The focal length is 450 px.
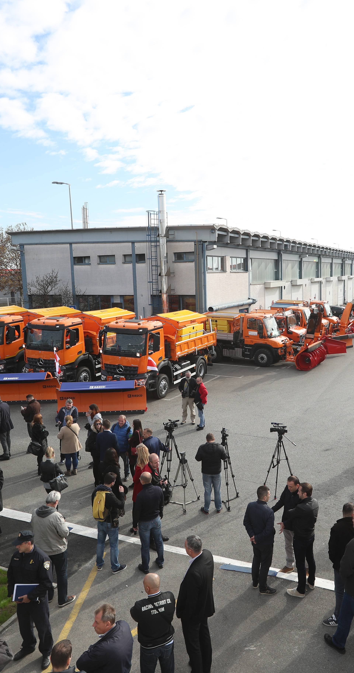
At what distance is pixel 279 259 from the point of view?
41.2 m

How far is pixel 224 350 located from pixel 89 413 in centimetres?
1312

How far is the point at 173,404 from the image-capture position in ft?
51.2

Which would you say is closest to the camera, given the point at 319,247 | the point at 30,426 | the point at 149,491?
the point at 149,491

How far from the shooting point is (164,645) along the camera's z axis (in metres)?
4.22

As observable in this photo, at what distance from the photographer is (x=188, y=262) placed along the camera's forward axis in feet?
90.3

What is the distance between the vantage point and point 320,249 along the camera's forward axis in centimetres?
5522

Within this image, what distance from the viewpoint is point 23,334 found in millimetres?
17312

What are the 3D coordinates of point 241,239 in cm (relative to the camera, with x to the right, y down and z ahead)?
(453, -678, 3150)

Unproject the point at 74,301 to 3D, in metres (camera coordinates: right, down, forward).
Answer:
(-7.14, -2.45, 31.31)

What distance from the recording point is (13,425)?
1130cm

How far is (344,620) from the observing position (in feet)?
16.3

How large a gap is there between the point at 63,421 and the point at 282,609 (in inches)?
262

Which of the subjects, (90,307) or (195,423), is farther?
(90,307)

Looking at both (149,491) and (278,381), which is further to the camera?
(278,381)

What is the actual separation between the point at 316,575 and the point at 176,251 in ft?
76.3

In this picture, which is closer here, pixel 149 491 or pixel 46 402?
pixel 149 491

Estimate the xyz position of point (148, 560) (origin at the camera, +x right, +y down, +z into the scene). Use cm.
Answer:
(-41, 324, 649)

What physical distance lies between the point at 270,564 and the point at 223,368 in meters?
16.1

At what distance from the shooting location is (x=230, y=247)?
31.0 metres

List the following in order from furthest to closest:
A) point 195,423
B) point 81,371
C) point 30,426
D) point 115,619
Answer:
1. point 81,371
2. point 195,423
3. point 30,426
4. point 115,619

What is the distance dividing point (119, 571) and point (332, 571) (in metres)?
3.07

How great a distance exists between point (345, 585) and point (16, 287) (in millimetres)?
41587
